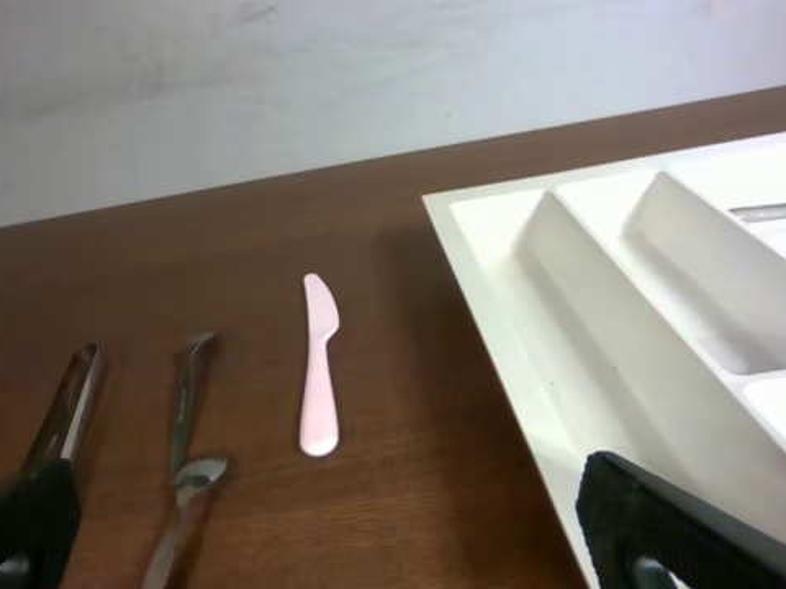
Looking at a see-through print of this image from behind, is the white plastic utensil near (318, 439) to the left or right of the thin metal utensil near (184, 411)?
Left.

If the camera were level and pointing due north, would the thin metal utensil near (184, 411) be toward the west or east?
West.

